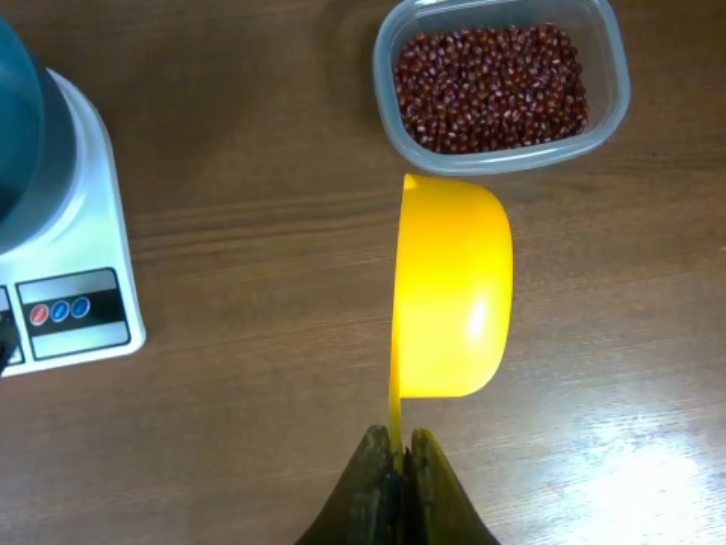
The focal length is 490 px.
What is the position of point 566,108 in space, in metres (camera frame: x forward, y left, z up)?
(0.338, -0.145, 0.117)

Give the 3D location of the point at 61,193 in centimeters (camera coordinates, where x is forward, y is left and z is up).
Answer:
(32.4, 18.8, 5.0)

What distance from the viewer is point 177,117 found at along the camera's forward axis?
0.39 meters

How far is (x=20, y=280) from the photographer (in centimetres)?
36.0

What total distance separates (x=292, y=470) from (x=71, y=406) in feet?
0.55

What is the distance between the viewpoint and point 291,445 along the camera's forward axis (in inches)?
14.59

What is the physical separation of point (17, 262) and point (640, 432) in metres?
0.47

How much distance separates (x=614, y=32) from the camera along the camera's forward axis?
12.00 inches

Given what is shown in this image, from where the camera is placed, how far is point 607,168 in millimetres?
374

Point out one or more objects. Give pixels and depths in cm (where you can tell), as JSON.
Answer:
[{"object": "yellow scoop", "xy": [452, 289], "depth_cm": 10.5}, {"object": "clear tub", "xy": [613, 91]}]

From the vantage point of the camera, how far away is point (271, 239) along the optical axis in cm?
37.9

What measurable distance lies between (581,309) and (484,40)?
212 millimetres

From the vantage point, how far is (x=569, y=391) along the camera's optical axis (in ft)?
1.20

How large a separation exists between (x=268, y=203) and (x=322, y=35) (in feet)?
0.46

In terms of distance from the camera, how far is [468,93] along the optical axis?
335 mm
